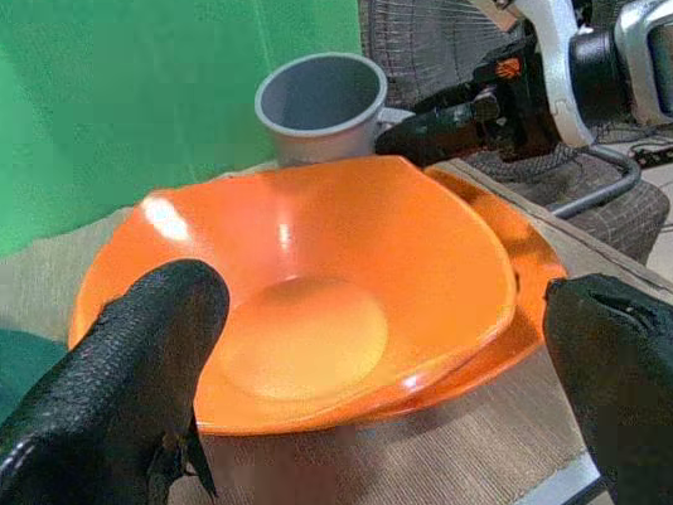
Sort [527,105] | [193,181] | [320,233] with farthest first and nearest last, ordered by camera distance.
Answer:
1. [193,181]
2. [320,233]
3. [527,105]

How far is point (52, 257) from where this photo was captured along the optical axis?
1.227 feet

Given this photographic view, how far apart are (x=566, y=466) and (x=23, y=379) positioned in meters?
0.263

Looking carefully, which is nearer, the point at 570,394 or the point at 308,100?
the point at 570,394

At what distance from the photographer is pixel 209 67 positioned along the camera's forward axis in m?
0.378

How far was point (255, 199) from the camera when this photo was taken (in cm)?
30.6

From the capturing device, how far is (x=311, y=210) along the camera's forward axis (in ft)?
0.999

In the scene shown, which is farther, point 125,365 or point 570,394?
point 570,394

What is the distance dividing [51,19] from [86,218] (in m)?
0.144

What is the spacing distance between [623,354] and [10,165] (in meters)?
0.392

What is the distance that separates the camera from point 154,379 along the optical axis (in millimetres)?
71

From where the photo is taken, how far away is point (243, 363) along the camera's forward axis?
261 mm

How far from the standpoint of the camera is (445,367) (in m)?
0.180

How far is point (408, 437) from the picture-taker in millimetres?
230

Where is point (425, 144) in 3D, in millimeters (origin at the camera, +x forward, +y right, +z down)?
(286, 50, -60)

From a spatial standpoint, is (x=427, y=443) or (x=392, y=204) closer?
(x=427, y=443)

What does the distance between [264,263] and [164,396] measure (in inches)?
8.99

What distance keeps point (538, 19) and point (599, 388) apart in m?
0.202

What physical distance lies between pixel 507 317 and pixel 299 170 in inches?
6.40

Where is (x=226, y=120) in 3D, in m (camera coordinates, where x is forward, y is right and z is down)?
(0.405, -0.087, -0.105)

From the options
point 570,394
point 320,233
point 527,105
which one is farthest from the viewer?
point 320,233

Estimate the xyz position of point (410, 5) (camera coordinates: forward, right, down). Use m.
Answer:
(0.596, 0.086, -0.290)

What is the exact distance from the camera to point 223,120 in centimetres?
40.5
